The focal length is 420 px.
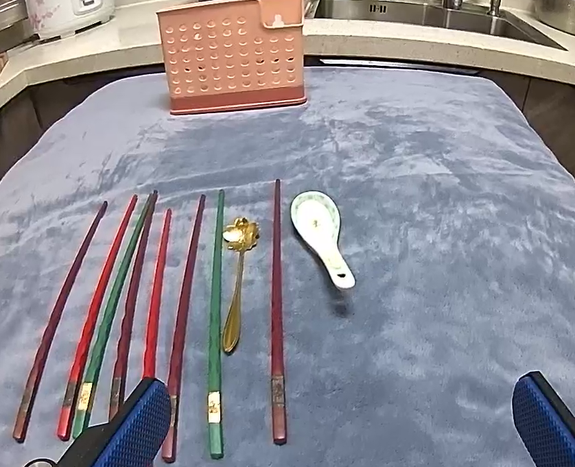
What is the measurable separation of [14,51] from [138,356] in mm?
1087

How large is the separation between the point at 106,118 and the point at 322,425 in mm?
534

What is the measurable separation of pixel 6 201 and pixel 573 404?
0.577 metres

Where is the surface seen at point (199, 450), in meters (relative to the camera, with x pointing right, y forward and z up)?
(-0.051, 0.208, -0.117)

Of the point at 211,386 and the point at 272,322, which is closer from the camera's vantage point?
the point at 211,386

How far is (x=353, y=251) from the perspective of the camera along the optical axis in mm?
316

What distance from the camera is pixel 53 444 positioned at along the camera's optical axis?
20.9 cm

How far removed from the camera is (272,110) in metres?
0.533

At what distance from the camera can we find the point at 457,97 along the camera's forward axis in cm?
54.7

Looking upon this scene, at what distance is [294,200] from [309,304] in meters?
0.097

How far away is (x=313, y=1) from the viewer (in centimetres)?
97.1

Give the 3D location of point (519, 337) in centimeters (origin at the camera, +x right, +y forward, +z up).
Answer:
(15.0, 24.1, -6.7)

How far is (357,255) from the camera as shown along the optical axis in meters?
0.313

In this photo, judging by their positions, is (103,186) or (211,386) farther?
(103,186)

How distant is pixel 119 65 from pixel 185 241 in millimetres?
554

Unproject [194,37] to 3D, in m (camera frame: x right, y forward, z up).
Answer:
(-0.123, 0.489, 0.247)

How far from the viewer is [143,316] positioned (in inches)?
11.15

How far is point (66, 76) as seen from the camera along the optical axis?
0.733 metres

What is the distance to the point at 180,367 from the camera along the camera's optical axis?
0.249 metres

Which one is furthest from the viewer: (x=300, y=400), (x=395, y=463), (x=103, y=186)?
(x=103, y=186)

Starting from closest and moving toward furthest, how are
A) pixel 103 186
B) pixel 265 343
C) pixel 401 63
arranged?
pixel 265 343
pixel 103 186
pixel 401 63

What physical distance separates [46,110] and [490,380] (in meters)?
0.947

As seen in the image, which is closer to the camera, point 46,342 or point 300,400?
point 300,400
